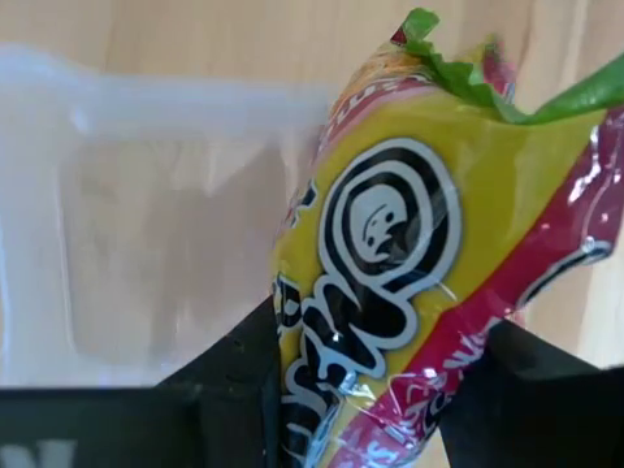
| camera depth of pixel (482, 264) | 6 centimetres |
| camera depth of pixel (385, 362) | 7 centimetres |
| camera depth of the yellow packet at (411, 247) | 6 centimetres |
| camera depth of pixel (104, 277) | 20 centimetres |
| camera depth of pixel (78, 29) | 19 centimetres |
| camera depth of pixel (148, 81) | 21 centimetres |
